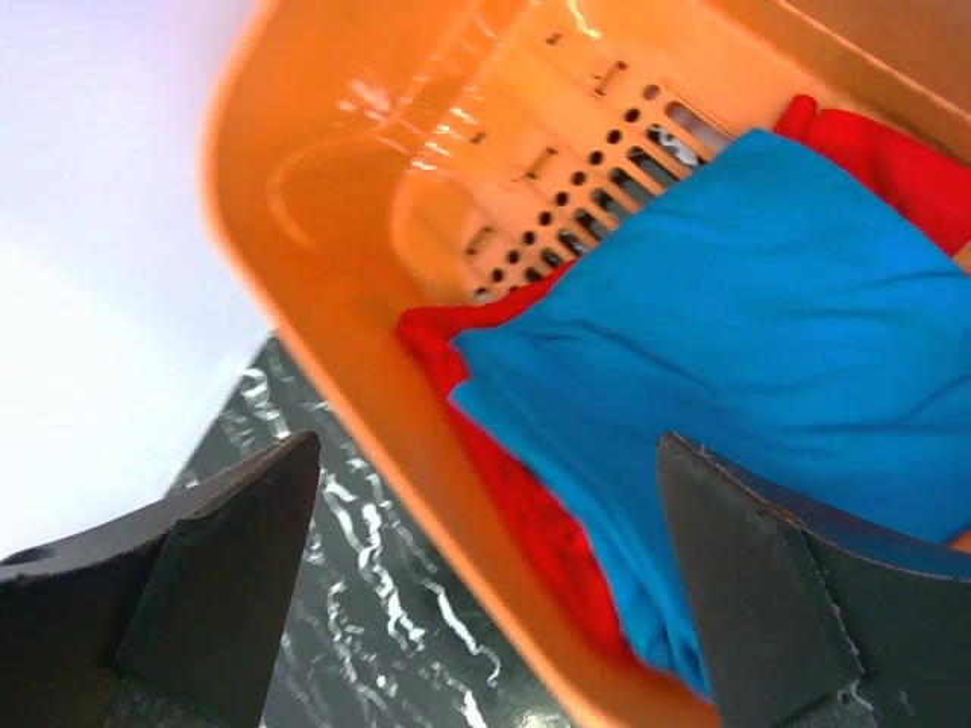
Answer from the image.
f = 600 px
<question>Please find the distance between the orange basket @ <405, 152> and the gripper's fingertips.</question>
<answer>Around 29.8 cm, I'd say.</answer>
